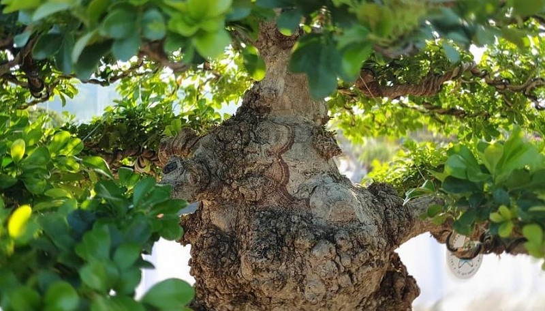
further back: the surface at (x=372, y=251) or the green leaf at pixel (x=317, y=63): The surface at (x=372, y=251).
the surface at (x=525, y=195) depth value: 30 inches.
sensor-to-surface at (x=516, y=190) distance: 30 inches.
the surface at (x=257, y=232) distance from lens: 40 inches.
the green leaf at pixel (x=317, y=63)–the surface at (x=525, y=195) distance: 8 inches.
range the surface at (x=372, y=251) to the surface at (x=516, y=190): 11 inches.
